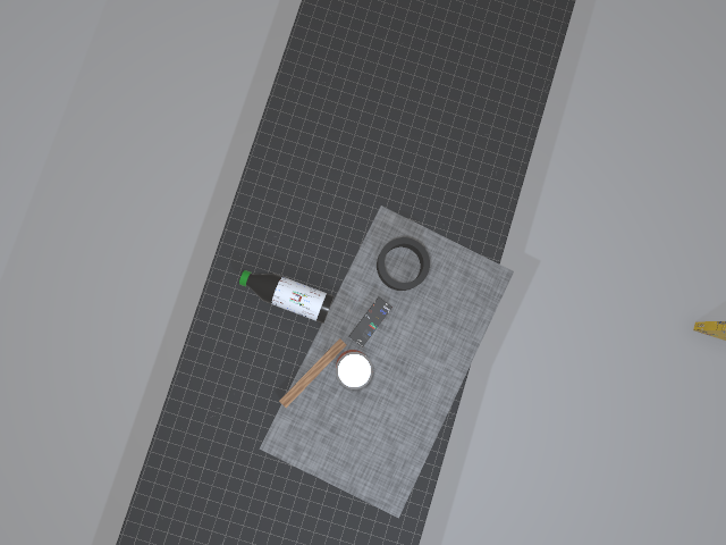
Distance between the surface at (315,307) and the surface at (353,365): 0.141 meters
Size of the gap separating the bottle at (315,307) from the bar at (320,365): 0.043 meters
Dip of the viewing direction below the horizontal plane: 84°
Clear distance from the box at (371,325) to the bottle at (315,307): 0.055 meters
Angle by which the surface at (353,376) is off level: 0°
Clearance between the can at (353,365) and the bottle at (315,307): 0.068 meters
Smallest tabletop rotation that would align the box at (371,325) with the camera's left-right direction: 53°
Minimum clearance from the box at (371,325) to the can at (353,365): 0.009 meters
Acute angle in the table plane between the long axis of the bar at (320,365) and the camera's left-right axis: 46°
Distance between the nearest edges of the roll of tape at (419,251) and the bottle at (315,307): 0.098 meters
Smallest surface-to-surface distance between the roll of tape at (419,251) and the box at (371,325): 0.029 meters
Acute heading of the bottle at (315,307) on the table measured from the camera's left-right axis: 21°
